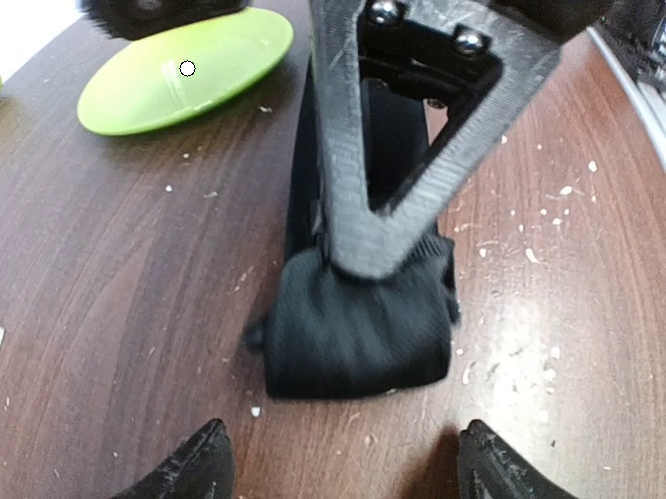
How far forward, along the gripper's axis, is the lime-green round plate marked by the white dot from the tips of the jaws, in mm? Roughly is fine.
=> 176
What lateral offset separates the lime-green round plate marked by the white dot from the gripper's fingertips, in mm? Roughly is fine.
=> left: 110
